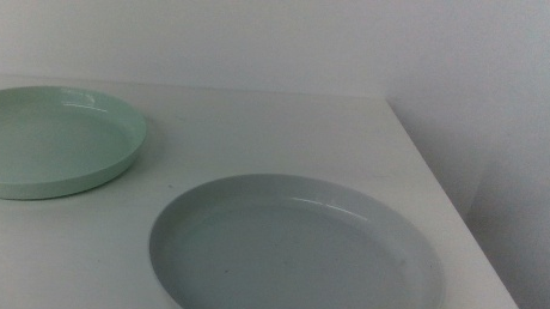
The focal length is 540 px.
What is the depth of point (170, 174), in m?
0.470
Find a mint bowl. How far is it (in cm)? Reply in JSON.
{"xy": [34, 138], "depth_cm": 50.8}
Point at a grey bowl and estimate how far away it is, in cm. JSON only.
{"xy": [291, 258], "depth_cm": 38.0}
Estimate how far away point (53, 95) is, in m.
0.559
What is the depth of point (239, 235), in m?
0.399
